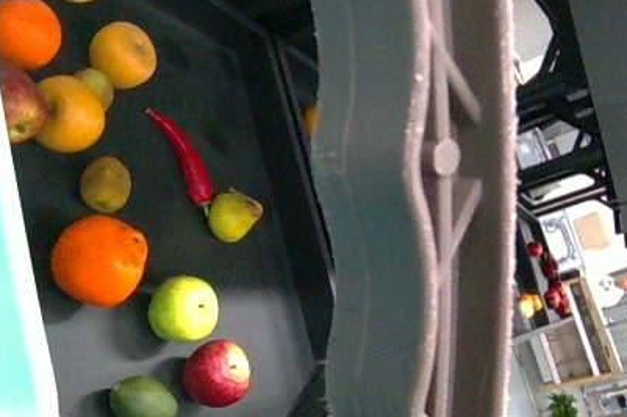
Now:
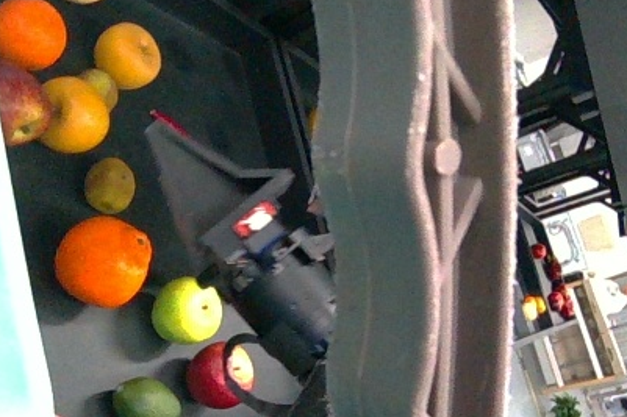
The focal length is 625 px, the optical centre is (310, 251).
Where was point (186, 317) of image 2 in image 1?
[183, 316]
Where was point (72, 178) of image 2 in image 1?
[68, 177]
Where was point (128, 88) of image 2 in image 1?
[124, 87]
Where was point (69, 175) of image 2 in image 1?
[65, 174]
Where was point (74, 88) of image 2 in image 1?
[69, 87]
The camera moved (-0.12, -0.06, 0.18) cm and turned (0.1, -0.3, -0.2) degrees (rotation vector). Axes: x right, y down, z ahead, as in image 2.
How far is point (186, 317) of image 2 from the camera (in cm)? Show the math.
Match in image 1: (183, 316)
Lens distortion: small
Corrected for the turn = (183, 316) rotated by (-0.1, 0.3, 0.2) degrees = (186, 317)
Shift in x = 186 - 186 = 0 px, too small to triangulate
Depth: about 70.4 cm
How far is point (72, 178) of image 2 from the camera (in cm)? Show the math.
Match in image 1: (68, 177)
Lens distortion: small
Corrected for the turn = (68, 177) rotated by (-0.1, 0.3, 0.2) degrees = (72, 177)
Shift in y = 177 - 178 = -1 px, too small to triangulate
Depth: about 69.7 cm
